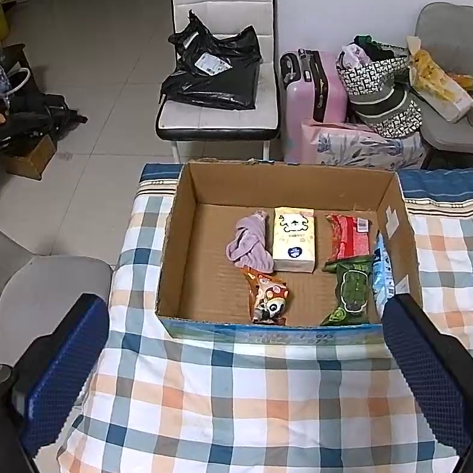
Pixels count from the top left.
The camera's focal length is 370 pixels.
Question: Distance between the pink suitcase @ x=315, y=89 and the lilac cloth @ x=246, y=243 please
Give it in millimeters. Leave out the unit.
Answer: 889

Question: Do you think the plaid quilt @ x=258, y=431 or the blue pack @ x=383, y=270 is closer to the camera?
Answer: plaid quilt

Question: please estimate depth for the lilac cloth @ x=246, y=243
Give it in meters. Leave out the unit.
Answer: 0.552

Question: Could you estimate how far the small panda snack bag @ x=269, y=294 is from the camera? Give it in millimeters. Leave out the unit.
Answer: 492

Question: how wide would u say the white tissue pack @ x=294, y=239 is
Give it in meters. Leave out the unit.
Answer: 0.067

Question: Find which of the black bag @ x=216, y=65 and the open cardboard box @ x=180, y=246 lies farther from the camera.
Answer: black bag

